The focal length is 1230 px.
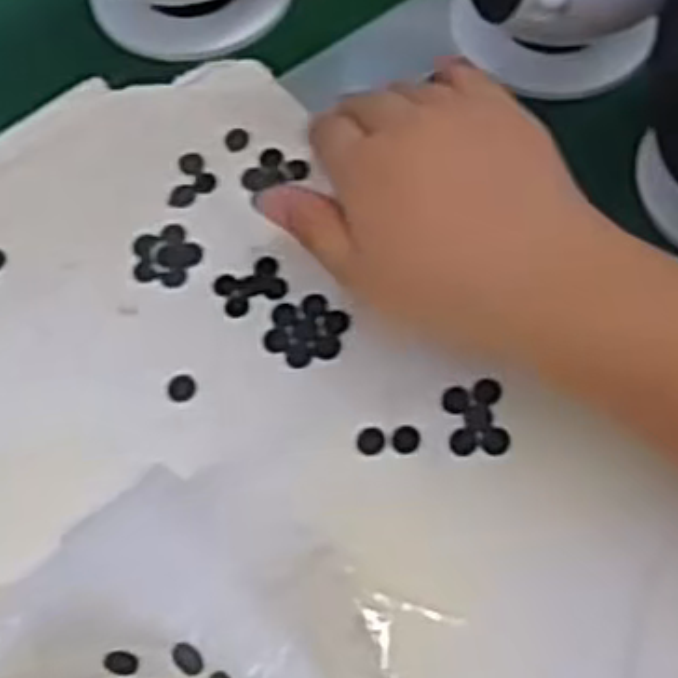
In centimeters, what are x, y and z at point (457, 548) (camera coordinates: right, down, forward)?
(3.8, 6.7, 39.6)

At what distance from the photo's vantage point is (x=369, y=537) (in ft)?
1.310

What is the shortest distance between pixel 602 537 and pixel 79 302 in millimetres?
207

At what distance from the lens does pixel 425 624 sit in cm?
38.4

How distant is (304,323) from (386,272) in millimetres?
62

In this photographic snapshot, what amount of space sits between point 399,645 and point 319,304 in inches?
5.08

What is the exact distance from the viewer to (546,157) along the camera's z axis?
387 mm

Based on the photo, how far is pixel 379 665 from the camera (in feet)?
1.242

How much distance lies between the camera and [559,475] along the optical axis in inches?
16.05

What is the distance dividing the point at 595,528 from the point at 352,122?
15.7 centimetres

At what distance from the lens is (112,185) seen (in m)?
0.481

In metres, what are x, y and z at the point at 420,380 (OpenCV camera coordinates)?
(0.029, 0.015, 0.431)

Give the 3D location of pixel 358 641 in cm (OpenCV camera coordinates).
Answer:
(0.6, 9.1, 38.1)

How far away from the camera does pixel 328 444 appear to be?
1.378 feet

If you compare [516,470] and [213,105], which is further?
[213,105]

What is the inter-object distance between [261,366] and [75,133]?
130 mm

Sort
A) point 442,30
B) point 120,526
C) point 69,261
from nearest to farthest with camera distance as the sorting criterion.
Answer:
point 120,526 < point 69,261 < point 442,30

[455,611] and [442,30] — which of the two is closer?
[455,611]

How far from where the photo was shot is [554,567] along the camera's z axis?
0.391 metres

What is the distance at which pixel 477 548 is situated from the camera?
396 mm

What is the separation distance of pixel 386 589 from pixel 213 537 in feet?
0.184

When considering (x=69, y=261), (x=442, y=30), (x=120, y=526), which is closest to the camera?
(x=120, y=526)
